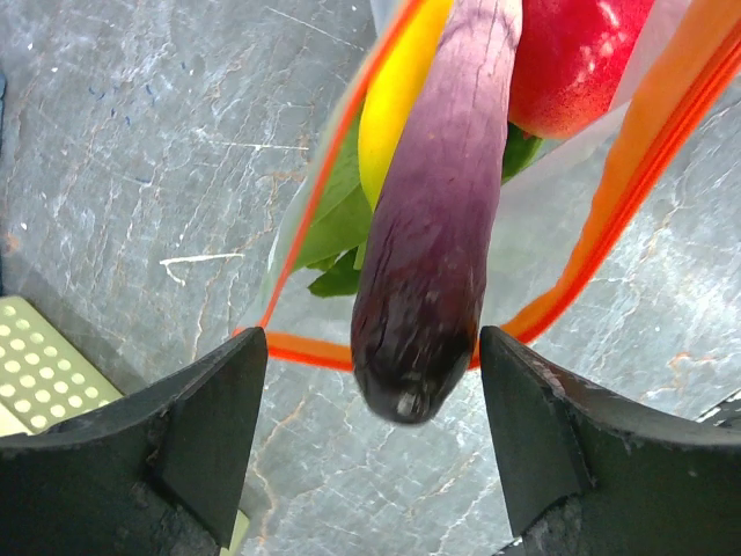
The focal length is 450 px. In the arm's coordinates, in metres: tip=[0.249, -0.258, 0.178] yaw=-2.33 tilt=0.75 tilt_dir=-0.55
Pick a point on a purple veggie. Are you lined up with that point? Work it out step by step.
Purple veggie: at (423, 277)
Spot straight below the gripper: (370, 335)
Error right in the image ≈ 0.018 m
Error up in the image ≈ 0.021 m
Image right, in the arm's axes = (cos(yaw), sin(yaw)) = (cos(-2.33), sin(-2.33)) = (-0.688, -0.725)
Image up, in the arm's axes = (-sin(yaw), cos(yaw)) = (0.725, -0.688)
Move = error right · image right + error up · image up = 0.018 · (-0.688, -0.725) + 0.021 · (0.725, -0.688) = (0.003, -0.027) m
Target = tip + move = (0.249, -0.258) + (0.003, -0.027) = (0.252, -0.285) m
Distance to move = √(0.003² + (-0.027)²) = 0.027 m
Lined up (within 0.02 m)? 0.027 ≥ 0.02, so no
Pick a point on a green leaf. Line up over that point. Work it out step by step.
Green leaf: at (340, 280)
Spot straight below the gripper: (370, 335)
Error right in the image ≈ -0.032 m
Error up in the image ≈ 0.006 m
Image right, in the arm's axes = (cos(yaw), sin(yaw)) = (cos(-2.33), sin(-2.33)) = (-0.688, -0.725)
Image up, in the arm's axes = (-sin(yaw), cos(yaw)) = (0.725, -0.688)
Move = error right · image right + error up · image up = -0.032 · (-0.688, -0.725) + 0.006 · (0.725, -0.688) = (0.026, 0.019) m
Target = tip + move = (0.249, -0.258) + (0.026, 0.019) = (0.275, -0.239) m
Distance to move = √(0.026² + 0.019²) = 0.032 m
Already lined up (within 0.02 m)? 0.032 ≥ 0.02, so no
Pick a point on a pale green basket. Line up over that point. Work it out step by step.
Pale green basket: at (50, 385)
Spot straight below the gripper: (370, 335)
Error right in the image ≈ -0.264 m
Error up in the image ≈ -0.082 m
Image right, in the arm's axes = (cos(yaw), sin(yaw)) = (cos(-2.33), sin(-2.33)) = (-0.688, -0.725)
Image up, in the arm's axes = (-sin(yaw), cos(yaw)) = (0.725, -0.688)
Move = error right · image right + error up · image up = -0.264 · (-0.688, -0.725) + (-0.082) · (0.725, -0.688) = (0.122, 0.248) m
Target = tip + move = (0.249, -0.258) + (0.122, 0.248) = (0.371, -0.010) m
Distance to move = √(0.122² + 0.248²) = 0.276 m
Already lined up (within 0.02 m)? 0.276 ≥ 0.02, so no
